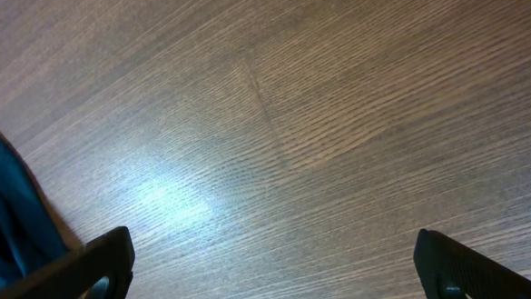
Operator: Does the robot need to move its hand up or down, as its camera sees things, to point at the navy cloth at (27, 243)? Answer in a sentence.
Robot: Judging by the wrist camera, the tool tip reaches alignment with the navy cloth at (27, 243) by moving down.
Operator: What depth would a depth sensor at the camera report for the navy cloth at (27, 243)? (in cm) Round it. Answer in a sentence.
Robot: Relative to the camera, the navy cloth at (27, 243) sits at a depth of 30 centimeters.
Operator: Should the TCP slide left or right to align with the navy cloth at (27, 243)? Answer in a sentence.
Robot: In this image, the navy cloth at (27, 243) sits on the gripper's left.
